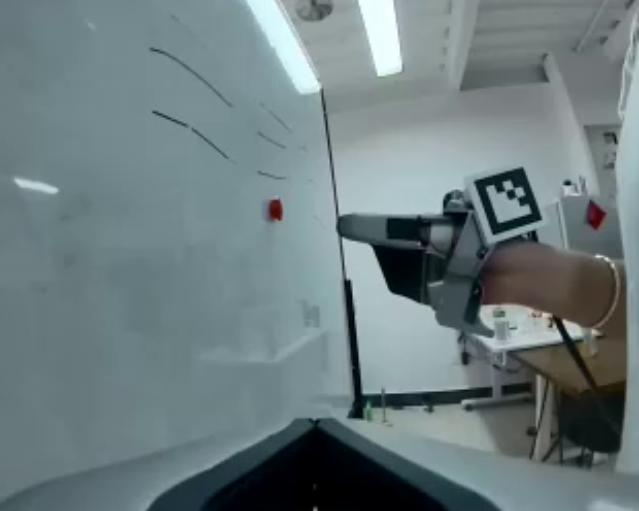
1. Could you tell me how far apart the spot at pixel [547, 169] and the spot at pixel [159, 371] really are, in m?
3.013 m
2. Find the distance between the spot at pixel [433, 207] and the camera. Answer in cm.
245.8 cm
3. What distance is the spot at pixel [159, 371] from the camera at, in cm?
18.7 cm
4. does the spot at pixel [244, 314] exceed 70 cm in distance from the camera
No
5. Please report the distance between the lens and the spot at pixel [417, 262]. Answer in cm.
31.4 cm
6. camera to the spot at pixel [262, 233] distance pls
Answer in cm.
36.8 cm
